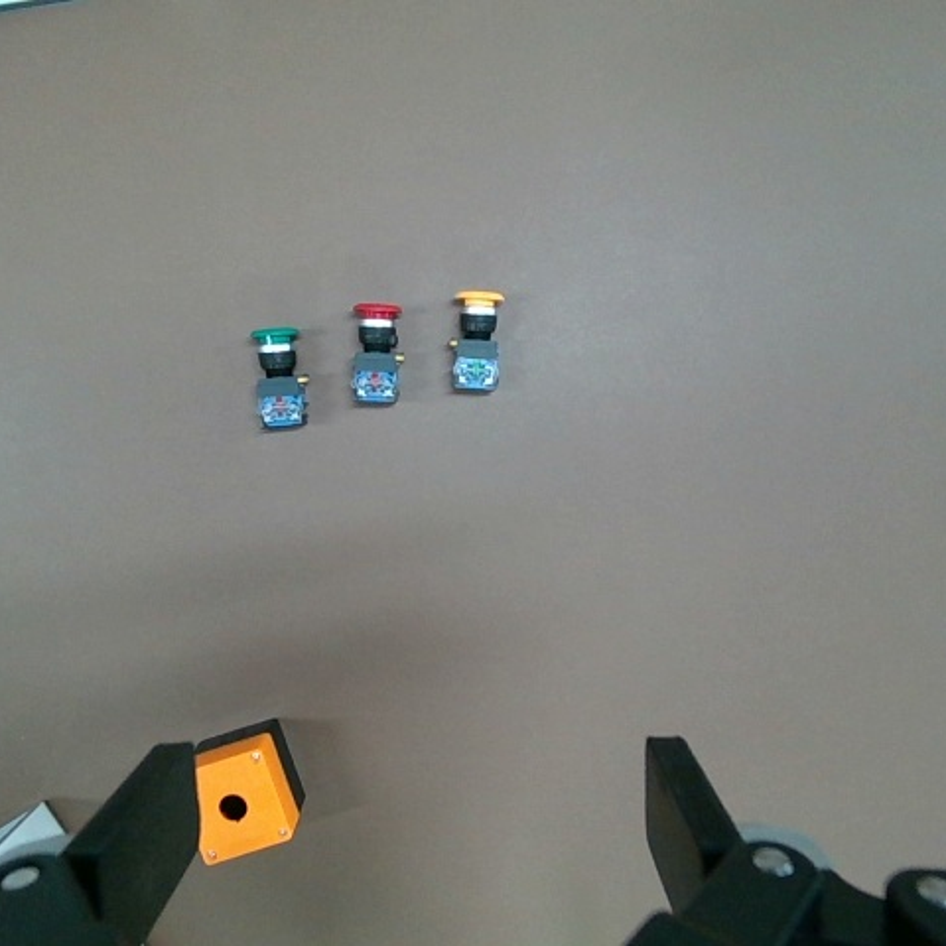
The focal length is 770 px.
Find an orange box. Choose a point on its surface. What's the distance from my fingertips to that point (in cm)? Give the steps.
Where the fingertips would meet: at (421, 753), depth ≈ 16.4 cm
Orange box: at (251, 789), depth ≈ 58.5 cm
Ahead = object depth - fingertip depth = 58.5 - 16.4 = 42.1 cm
Right of the fingertips ≈ -15.9 cm
Down from the fingertips ≈ 18.2 cm
Straight-line distance = √(ahead² + right² + down²) = √(42.1² + (-15.9)² + 18.2²) = 48.5 cm
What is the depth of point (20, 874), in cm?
10.2
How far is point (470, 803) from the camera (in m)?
0.656
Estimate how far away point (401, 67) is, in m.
0.603
